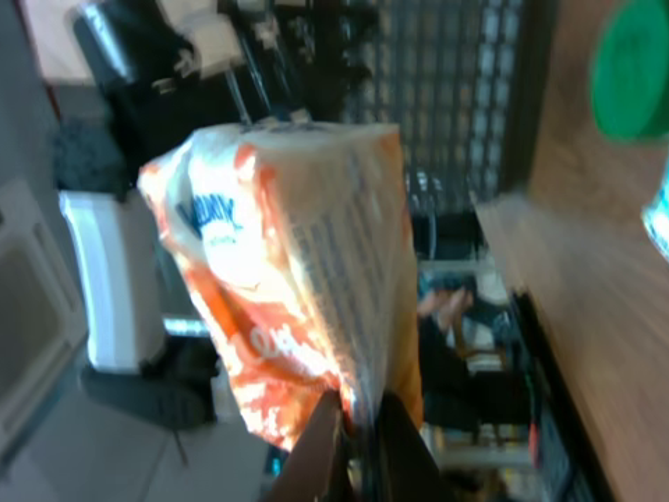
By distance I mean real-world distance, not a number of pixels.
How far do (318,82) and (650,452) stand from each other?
1.166ft

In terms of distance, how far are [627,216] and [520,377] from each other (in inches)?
8.31

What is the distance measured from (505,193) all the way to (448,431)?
1.020 ft

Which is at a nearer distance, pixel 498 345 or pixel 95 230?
pixel 95 230

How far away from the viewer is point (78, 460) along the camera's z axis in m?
2.881

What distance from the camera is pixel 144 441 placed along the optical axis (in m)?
3.633

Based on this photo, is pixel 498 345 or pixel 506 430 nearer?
pixel 506 430

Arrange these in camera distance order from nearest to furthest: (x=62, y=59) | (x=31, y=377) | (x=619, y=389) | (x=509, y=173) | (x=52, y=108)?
1. (x=619, y=389)
2. (x=509, y=173)
3. (x=62, y=59)
4. (x=31, y=377)
5. (x=52, y=108)

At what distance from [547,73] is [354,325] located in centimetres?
50.8

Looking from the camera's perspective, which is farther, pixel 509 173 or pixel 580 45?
pixel 509 173

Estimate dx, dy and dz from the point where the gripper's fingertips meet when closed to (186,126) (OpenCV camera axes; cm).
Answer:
(-12.8, -13.7, 28.5)

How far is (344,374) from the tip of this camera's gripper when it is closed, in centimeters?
1.8

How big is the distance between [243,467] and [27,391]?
6.499 feet

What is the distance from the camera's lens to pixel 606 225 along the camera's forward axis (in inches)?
14.01

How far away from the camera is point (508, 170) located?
0.568 meters

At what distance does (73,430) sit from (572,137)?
3214 mm

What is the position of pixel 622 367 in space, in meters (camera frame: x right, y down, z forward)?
(0.221, 0.089, 0.329)

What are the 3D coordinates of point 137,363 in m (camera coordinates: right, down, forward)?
(-0.190, 0.109, 0.453)

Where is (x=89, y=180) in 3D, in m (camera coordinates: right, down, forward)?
(-0.204, -0.059, 0.394)

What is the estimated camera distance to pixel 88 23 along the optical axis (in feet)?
1.199

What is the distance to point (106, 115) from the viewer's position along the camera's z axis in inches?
15.13

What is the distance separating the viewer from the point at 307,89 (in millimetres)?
342

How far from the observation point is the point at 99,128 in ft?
1.253

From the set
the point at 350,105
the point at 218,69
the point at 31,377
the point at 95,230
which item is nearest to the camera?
the point at 218,69

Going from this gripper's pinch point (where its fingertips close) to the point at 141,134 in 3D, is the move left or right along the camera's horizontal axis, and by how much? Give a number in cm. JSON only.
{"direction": "left", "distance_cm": 16.5}

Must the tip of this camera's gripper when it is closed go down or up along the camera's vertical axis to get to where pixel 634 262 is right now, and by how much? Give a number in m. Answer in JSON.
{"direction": "up", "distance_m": 0.026}

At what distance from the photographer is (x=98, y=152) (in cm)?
38.5
